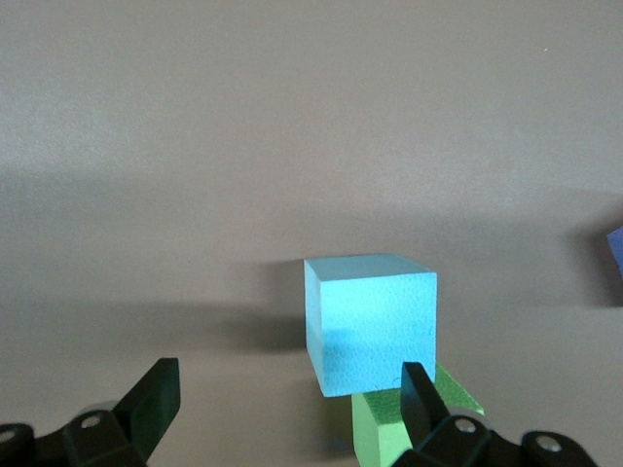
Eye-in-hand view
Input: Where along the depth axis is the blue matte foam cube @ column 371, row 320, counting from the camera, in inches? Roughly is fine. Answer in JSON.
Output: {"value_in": 7}
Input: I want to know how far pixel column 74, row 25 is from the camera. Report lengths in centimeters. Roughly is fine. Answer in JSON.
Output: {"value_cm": 20}
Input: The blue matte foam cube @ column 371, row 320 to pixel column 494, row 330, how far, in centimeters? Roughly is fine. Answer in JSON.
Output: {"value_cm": 13}
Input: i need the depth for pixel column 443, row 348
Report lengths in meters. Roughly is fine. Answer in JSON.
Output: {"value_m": 0.26}
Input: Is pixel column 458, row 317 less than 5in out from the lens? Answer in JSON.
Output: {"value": false}
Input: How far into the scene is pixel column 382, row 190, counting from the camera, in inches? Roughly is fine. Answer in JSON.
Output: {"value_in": 9}
